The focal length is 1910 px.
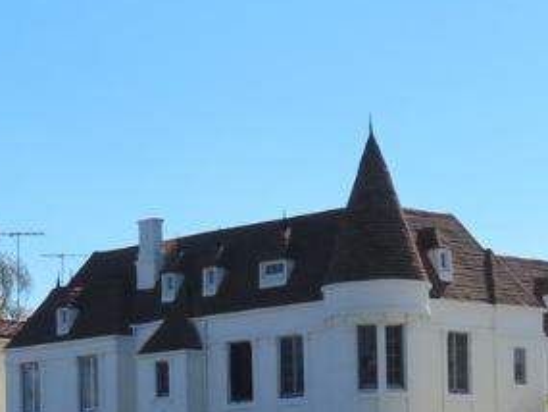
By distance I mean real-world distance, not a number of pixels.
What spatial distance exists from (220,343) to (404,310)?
20.4ft

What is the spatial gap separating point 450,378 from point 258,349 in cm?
491

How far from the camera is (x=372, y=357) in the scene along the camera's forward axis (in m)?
44.9

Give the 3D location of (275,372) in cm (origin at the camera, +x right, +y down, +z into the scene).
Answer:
(5, 411, 4723)

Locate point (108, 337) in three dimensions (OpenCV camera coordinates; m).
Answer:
(-4.47, 3.56, 51.65)

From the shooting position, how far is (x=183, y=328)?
4949 cm

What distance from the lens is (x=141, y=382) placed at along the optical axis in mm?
50319

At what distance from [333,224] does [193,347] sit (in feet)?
16.0

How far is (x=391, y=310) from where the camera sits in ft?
146

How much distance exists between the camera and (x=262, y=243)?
164 feet

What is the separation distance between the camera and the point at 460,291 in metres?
47.2

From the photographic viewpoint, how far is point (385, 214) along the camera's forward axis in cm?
4515

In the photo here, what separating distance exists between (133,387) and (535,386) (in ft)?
35.8

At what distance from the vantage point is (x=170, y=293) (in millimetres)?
51315

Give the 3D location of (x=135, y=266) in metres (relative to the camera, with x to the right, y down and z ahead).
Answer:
(-3.88, 1.70, 53.54)

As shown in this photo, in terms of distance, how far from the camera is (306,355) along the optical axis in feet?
152

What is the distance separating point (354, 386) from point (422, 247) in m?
4.39
